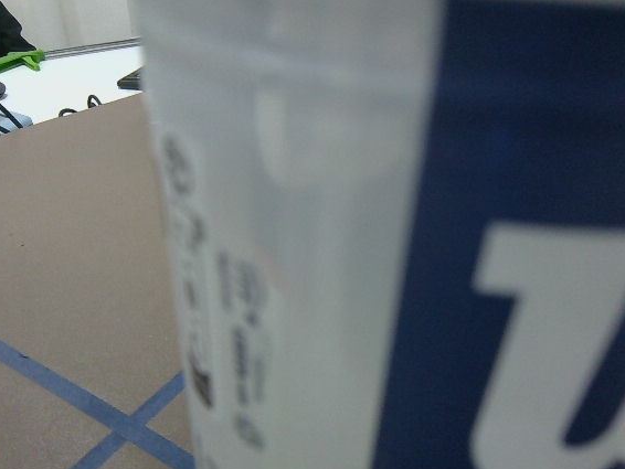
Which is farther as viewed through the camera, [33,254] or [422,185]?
[33,254]

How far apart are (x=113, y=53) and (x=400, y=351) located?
142.2 centimetres

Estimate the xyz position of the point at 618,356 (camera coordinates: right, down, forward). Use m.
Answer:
(0.050, 0.020, 0.084)

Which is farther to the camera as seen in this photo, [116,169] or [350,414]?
[116,169]

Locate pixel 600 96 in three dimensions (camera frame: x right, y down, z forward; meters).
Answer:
(0.040, -0.019, 0.072)

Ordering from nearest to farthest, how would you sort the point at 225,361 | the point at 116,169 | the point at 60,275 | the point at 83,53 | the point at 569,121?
the point at 569,121, the point at 225,361, the point at 60,275, the point at 116,169, the point at 83,53

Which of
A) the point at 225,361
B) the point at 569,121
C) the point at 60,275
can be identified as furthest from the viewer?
the point at 60,275

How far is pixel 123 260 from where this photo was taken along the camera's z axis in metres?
0.36

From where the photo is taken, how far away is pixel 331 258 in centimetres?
8.5

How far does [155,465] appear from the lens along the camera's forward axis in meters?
0.23

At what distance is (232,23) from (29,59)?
1.28 meters

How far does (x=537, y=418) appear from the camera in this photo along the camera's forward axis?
0.09 metres

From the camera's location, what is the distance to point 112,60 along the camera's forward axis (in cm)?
124.8

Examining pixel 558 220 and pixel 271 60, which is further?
pixel 271 60

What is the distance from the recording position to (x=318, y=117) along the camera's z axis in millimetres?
91

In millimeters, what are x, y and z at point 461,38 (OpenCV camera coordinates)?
(22, -29, 76)

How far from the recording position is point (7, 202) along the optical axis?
427mm

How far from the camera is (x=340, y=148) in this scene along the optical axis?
0.08 metres

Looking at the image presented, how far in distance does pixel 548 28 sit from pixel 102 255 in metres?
0.35

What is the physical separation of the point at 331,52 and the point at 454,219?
0.03 m

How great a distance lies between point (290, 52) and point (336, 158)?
0.05 meters

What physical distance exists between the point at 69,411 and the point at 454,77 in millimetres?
250

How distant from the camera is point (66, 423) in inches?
9.62
